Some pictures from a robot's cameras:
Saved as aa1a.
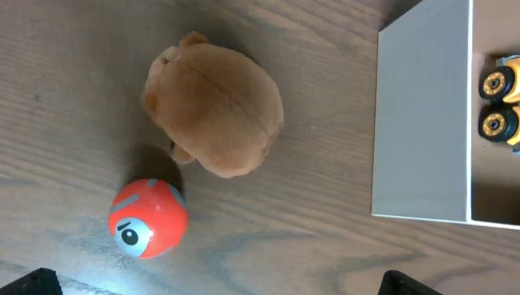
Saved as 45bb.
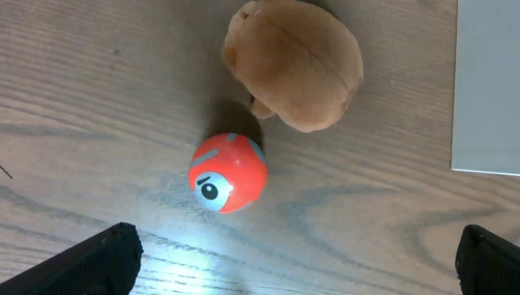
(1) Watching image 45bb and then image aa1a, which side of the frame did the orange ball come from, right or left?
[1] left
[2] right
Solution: [2] right
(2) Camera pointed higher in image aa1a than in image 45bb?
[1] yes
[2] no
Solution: [1] yes
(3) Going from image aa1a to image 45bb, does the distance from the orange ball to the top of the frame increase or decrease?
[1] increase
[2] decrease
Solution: [2] decrease
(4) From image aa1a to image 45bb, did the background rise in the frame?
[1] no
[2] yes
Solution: [2] yes
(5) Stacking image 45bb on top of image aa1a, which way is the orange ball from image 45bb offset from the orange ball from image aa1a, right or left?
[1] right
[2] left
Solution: [1] right
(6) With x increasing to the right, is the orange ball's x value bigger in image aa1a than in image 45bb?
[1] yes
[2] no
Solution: [2] no
